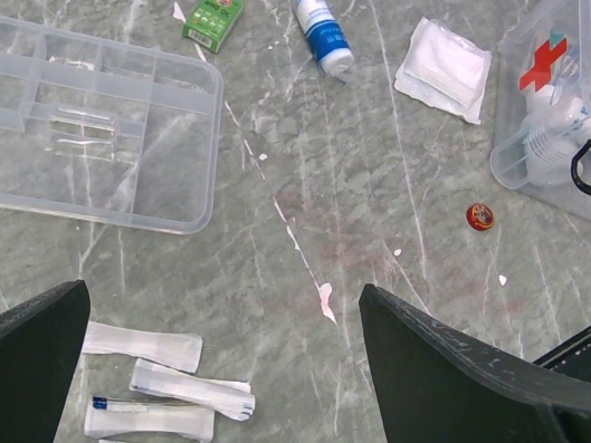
To pass between the white gauze packet at (x=116, y=417) and the white-and-blue bottle at (x=333, y=56) without going around either, which side of the white-and-blue bottle at (x=333, y=56) should the fingers skim past, left or right?
=> left
Seen by the camera, which item is not farther right, the white-and-blue bottle at (x=333, y=56) or the white gauze packet at (x=116, y=417)?
=> the white gauze packet
